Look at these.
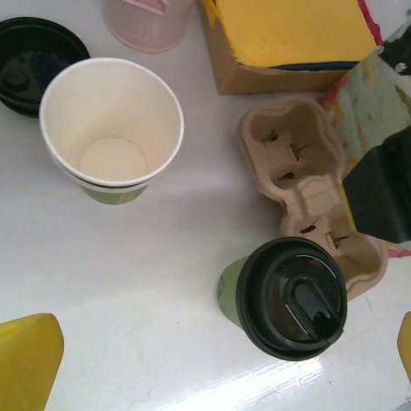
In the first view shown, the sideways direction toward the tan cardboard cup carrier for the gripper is right.
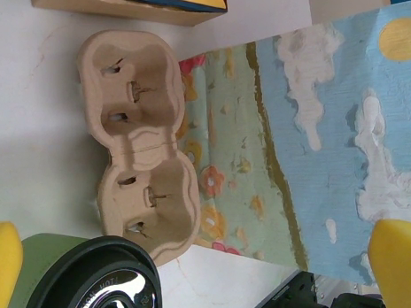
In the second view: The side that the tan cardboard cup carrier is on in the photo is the left.
